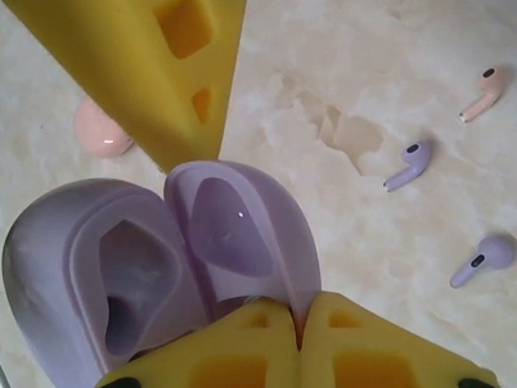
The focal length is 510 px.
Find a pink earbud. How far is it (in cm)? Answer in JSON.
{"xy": [494, 79], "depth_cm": 25.8}
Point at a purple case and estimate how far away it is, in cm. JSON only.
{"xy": [116, 269], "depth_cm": 7.8}
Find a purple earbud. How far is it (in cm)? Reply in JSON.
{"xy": [417, 153], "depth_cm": 26.2}
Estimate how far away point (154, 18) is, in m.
0.083
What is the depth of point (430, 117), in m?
0.279
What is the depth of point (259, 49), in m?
0.327
